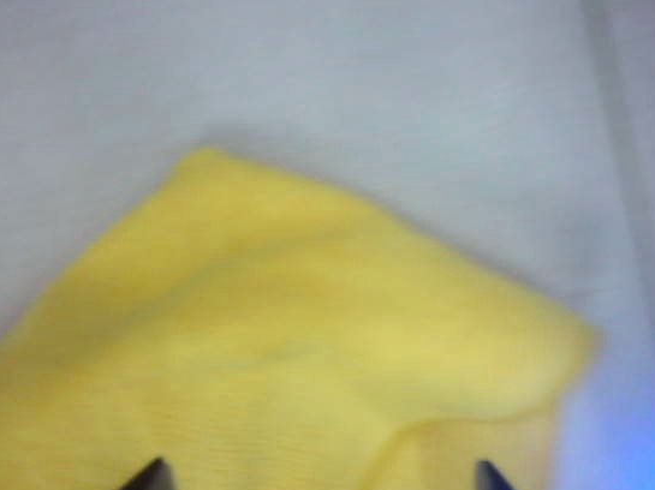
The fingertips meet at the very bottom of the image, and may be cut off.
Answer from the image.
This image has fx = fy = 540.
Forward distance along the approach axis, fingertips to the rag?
Roughly 9 cm.
